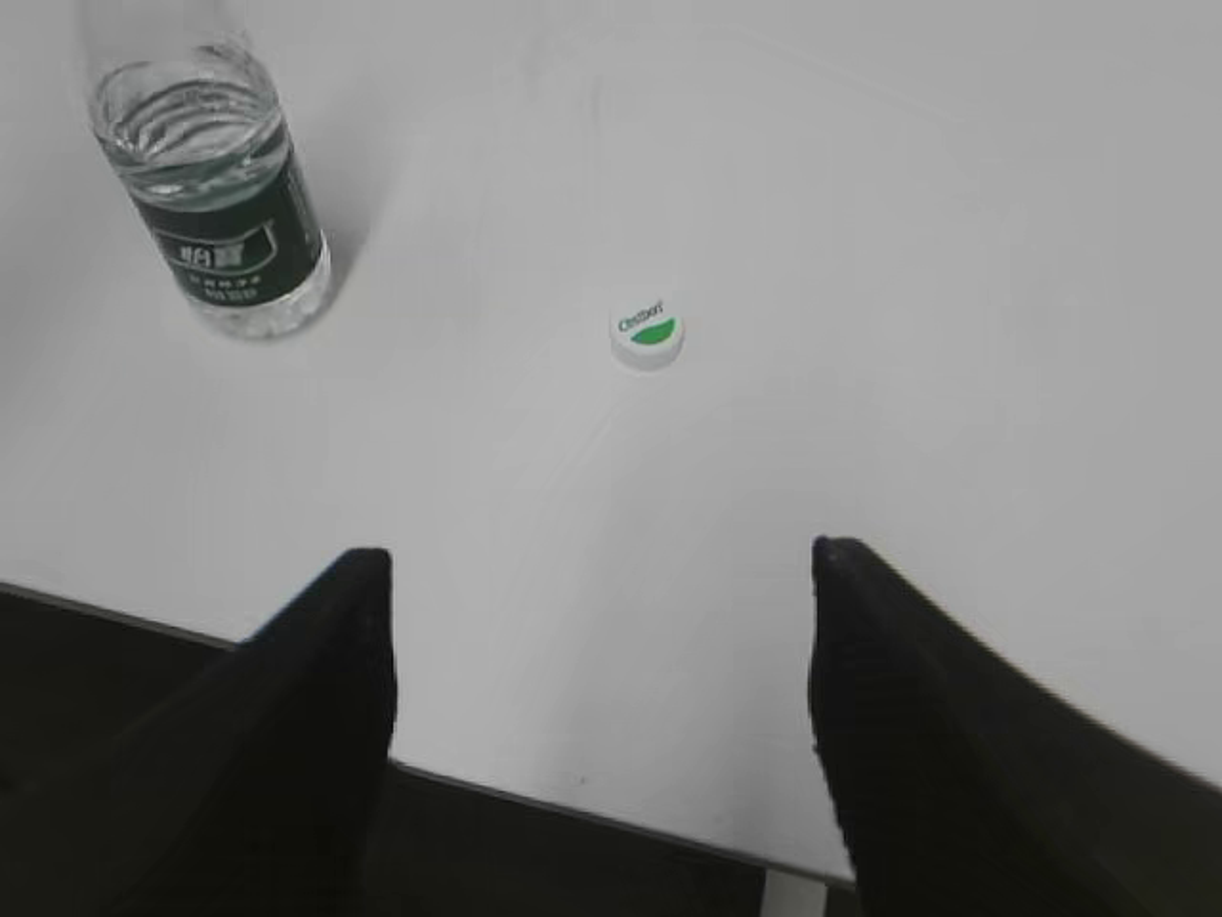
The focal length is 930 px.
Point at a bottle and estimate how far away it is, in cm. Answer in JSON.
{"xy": [184, 106], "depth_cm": 29.0}
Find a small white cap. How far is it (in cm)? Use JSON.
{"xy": [646, 329], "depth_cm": 38.1}
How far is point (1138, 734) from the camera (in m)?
0.327
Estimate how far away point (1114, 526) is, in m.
0.367
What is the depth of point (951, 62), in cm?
49.6
